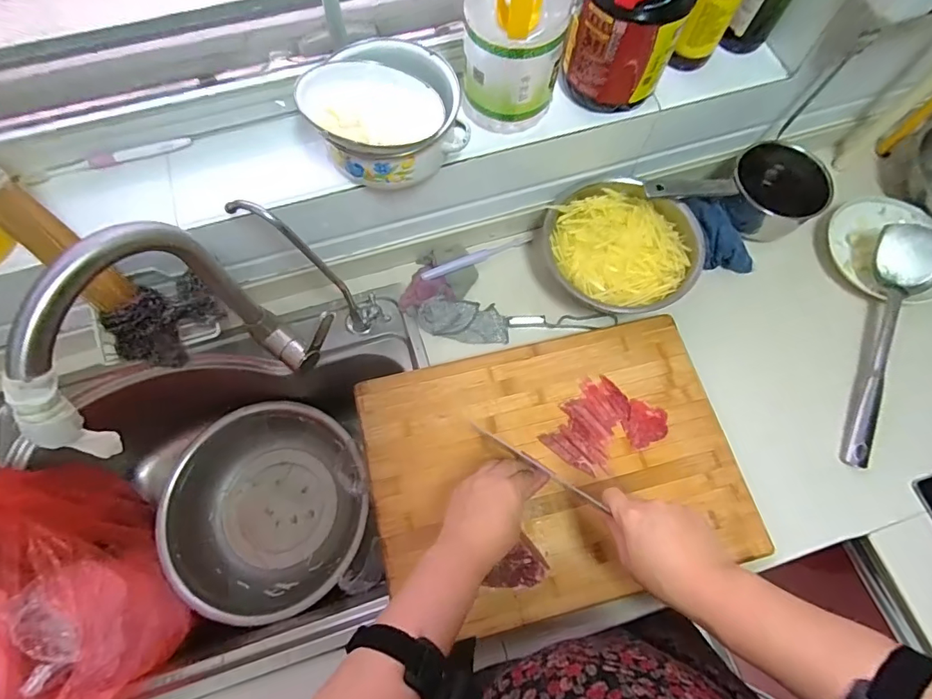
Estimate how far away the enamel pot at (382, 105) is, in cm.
52.3
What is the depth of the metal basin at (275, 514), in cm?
73.7
